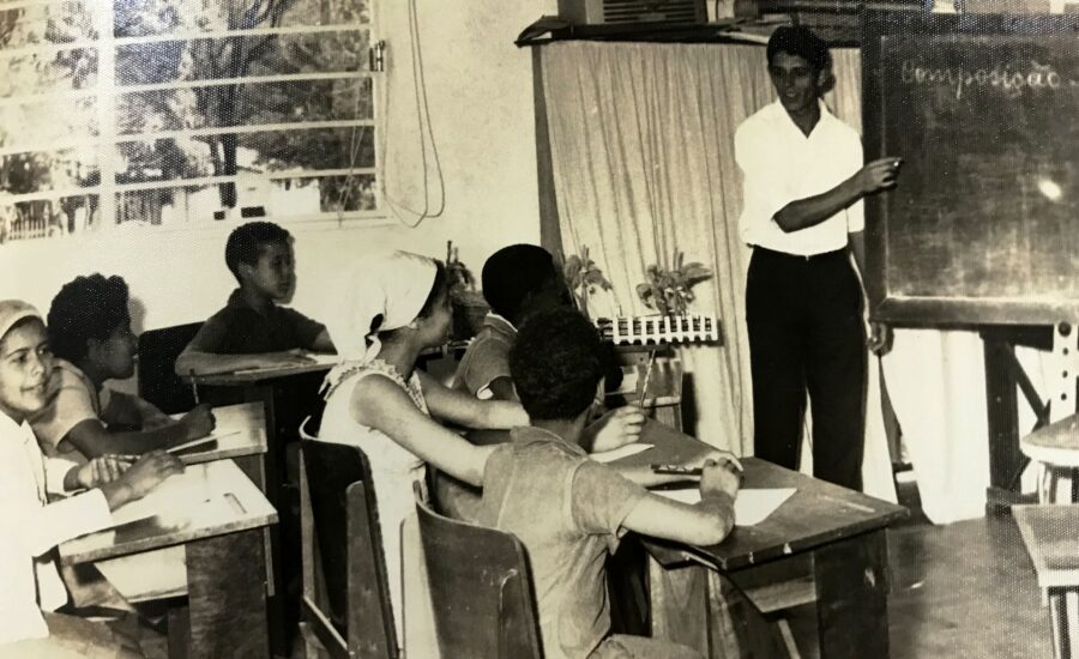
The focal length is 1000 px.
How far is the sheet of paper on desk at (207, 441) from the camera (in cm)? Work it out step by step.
Edge pixels: (166, 452), (240, 431)
Physical size ≈ 19.8 cm
Size in the image = √((240 - 166)² + (452 - 431)²) = 77 px
Distance = focal length · physical size / size in the image = 1000 · 19.8 / 77 = 257.1 cm
